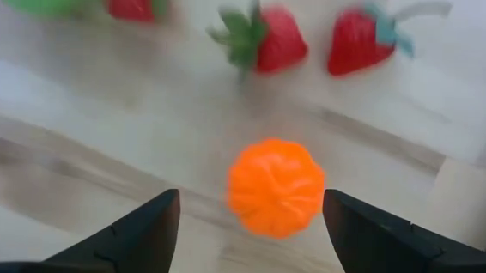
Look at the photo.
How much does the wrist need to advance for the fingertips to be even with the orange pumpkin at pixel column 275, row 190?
Approximately 24 mm

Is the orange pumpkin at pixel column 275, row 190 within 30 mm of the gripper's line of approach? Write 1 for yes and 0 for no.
1

